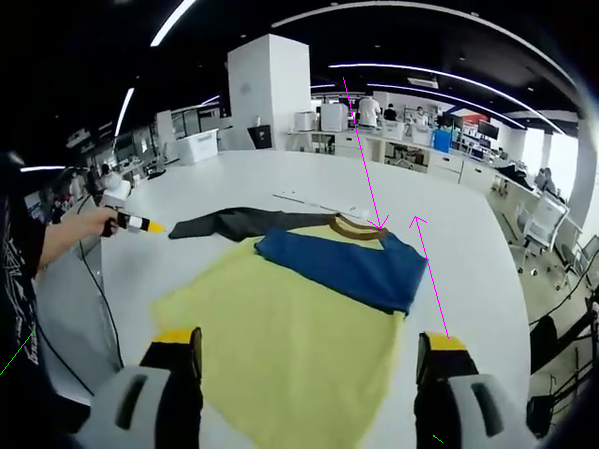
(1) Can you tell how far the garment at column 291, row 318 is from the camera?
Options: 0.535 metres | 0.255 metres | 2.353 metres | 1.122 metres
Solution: 0.255 metres
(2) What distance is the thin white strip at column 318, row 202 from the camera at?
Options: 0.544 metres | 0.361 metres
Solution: 0.544 metres
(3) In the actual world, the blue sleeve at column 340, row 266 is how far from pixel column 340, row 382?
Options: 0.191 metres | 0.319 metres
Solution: 0.191 metres
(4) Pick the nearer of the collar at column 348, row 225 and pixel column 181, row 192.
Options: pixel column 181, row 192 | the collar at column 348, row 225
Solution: the collar at column 348, row 225
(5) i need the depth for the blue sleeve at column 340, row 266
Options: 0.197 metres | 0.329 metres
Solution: 0.329 metres
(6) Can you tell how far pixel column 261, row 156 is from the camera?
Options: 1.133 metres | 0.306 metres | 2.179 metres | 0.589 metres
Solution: 1.133 metres
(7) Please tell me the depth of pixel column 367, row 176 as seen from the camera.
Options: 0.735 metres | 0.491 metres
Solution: 0.735 metres
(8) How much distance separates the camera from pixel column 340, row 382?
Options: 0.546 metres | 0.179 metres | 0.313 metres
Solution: 0.179 metres
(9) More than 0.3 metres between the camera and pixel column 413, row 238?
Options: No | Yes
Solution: Yes
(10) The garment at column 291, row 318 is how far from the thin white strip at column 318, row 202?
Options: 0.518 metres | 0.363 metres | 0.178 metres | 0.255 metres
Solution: 0.363 metres
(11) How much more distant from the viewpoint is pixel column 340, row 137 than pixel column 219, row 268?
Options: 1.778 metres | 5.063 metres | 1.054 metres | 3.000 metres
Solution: 1.778 metres
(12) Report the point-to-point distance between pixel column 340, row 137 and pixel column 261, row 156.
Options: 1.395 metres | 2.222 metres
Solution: 1.395 metres
